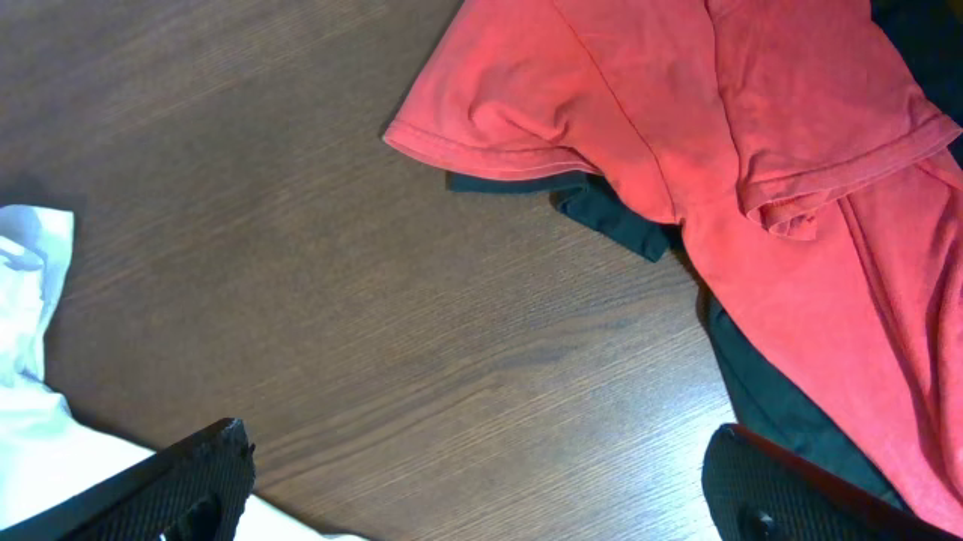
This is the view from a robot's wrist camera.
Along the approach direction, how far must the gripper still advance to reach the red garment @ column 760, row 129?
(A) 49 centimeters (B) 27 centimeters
B
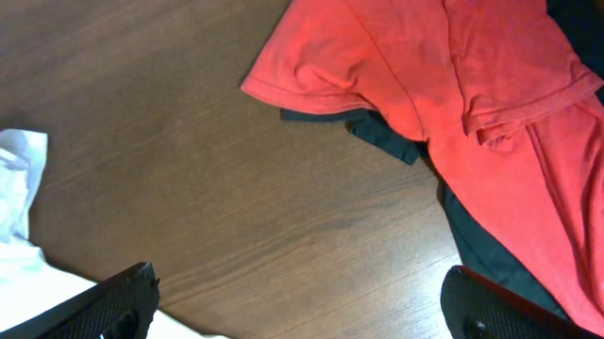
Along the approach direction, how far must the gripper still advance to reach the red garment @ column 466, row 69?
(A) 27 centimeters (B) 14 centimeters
A
